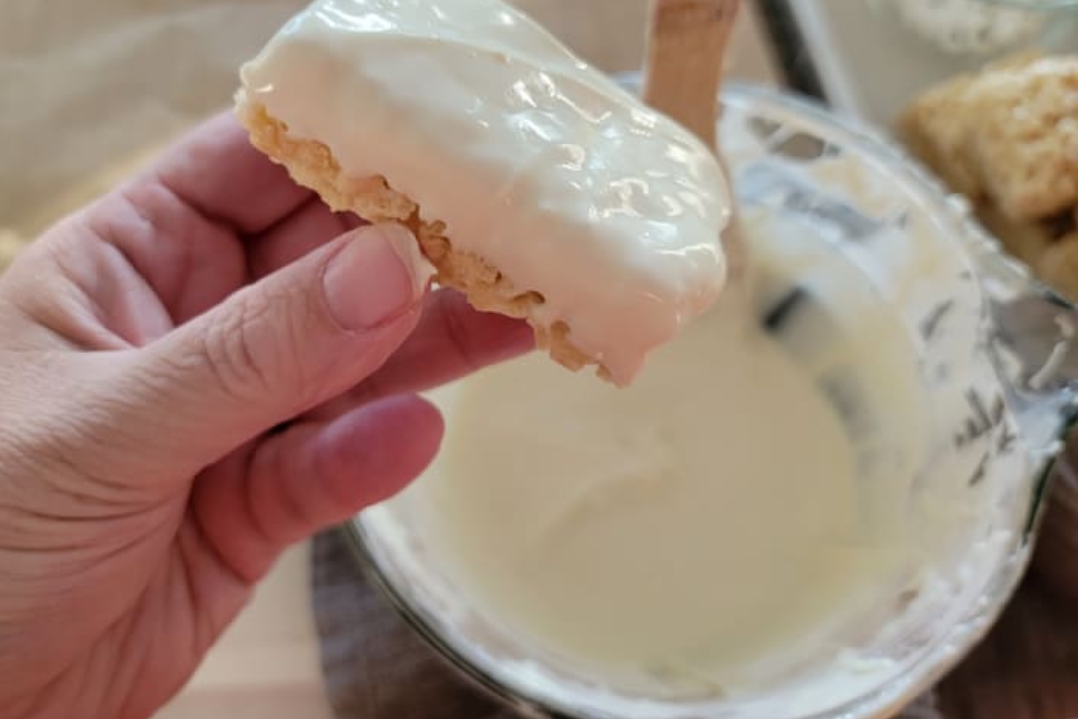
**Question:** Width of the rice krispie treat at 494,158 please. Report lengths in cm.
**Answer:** around 3.8 centimetres

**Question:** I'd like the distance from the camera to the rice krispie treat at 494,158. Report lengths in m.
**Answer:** around 0.272 metres

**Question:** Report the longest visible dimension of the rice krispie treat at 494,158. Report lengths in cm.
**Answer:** around 7.7 centimetres

